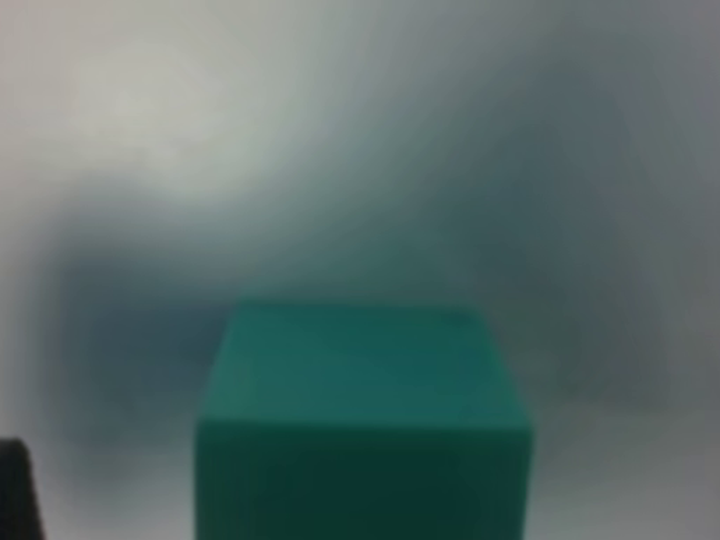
Measured in 3D, the distance from the cube at column 362, row 437 to point column 616, row 493 is 7.2 centimeters.
Measured in 3D, the distance from point column 251, row 203 to point column 42, row 200 is 3.4 centimeters.
Measured in 3D, the distance from point column 267, row 433 to point column 150, row 459 is 5.6 centimeters.
